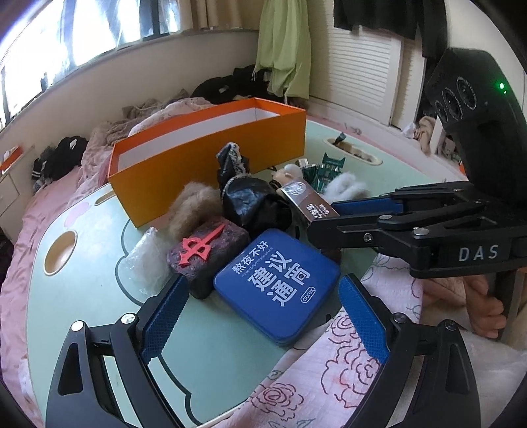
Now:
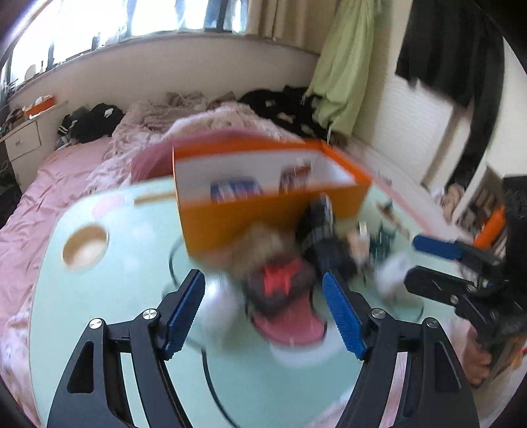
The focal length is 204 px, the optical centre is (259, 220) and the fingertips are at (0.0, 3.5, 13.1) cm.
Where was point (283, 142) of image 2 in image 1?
[219, 107]
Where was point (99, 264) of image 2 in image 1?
[71, 260]
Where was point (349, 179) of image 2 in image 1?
[275, 115]
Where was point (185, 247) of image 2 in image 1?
[131, 221]
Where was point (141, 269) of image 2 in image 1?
[100, 252]
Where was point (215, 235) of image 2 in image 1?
[152, 203]
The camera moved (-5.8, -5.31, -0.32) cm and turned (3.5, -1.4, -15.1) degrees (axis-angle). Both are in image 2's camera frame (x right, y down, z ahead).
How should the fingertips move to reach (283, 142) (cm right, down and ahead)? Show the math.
Match in image 1: (219, 107)
Lens distortion: too large to triangulate
Depth ~ 31.8 cm
Right of the camera ~ 4.0 cm
Down from the camera ~ -13.0 cm
From the fingertips = (right, down, depth) - fingertips = (4.0, -13.0, 31.8) - (0.0, 3.5, 13.1) = (4.0, -16.5, 18.7) cm
If I closed now, would that point be between the fingertips? no
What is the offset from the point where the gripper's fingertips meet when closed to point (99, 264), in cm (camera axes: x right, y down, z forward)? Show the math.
Match in image 1: (71, 260)
Lens distortion: too large to triangulate
Depth ~ 17.8 cm
Right of the camera ~ -18.5 cm
Down from the camera ~ 5.1 cm
From the fingertips = (right, down, depth) - fingertips = (-18.5, 5.1, 17.8) - (0.0, 3.5, 13.1) = (-18.5, 1.6, 4.7) cm
If I closed now, would that point be between the fingertips? no
